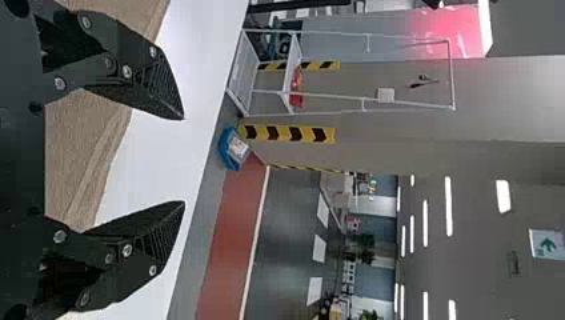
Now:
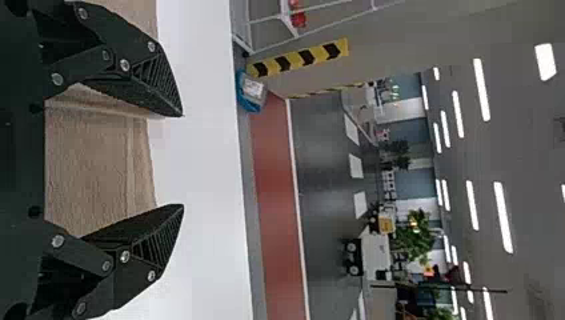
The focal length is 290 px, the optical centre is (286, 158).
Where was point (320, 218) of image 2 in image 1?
[269, 293]
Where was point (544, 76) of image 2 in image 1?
[501, 209]
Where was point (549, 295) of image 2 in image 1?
out of view
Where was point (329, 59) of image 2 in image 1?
[315, 141]
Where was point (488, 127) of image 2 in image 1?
[450, 243]
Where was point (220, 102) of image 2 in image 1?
[190, 155]
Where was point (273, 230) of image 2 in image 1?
[215, 294]
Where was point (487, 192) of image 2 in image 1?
[441, 309]
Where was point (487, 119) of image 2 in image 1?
[449, 234]
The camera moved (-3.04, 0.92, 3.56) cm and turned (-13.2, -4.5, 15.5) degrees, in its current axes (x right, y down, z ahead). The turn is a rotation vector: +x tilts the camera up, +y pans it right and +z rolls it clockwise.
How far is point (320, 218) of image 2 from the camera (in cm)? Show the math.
Same point in image 1: (269, 293)
Lens distortion: small
With the camera's turn undone = (269, 293) rotated by (13.2, 4.5, -15.5) degrees = (318, 216)
Shift in x = 318 − 320 = -2 px, too small to triangulate
Depth by eye ≈ 381.6 cm
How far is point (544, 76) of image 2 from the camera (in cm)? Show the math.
Same point in image 1: (501, 209)
Lens distortion: small
With the camera's turn undone = (501, 209) rotated by (13.2, 4.5, -15.5) degrees = (538, 77)
Shift in x = 538 − 544 = -6 px, too small to triangulate
Depth by eye ≈ 322.8 cm
